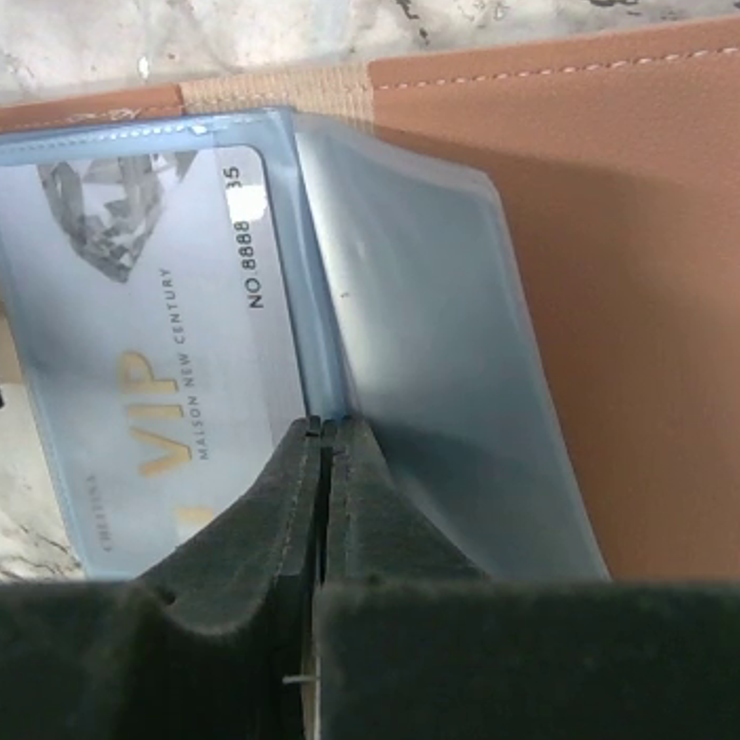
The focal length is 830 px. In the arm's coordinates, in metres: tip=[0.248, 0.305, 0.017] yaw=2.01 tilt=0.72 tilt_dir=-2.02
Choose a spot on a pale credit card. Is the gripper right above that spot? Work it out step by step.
Pale credit card: pixel (138, 258)
Spot straight below the gripper: (354, 429)
Gap right in the image ≈ -0.034 m
Gap up in the image ≈ 0.033 m
Image right, in the arm's axes = (cos(yaw), sin(yaw)) = (cos(2.01), sin(2.01)) = (-0.425, 0.905)
Image up, in the arm's axes = (-sin(yaw), cos(yaw)) = (-0.905, -0.425)
Move = gap right × image right + gap up × image up = -0.034 × (-0.425, 0.905) + 0.033 × (-0.905, -0.425) = (-0.015, -0.045) m
Goal = tip + move = (0.248, 0.305) + (-0.015, -0.045) = (0.233, 0.260) m
Distance to move = √((-0.015)² + (-0.045)²) = 0.047 m
Lined up (within 0.02 m)? 0.047 ≥ 0.02, so no
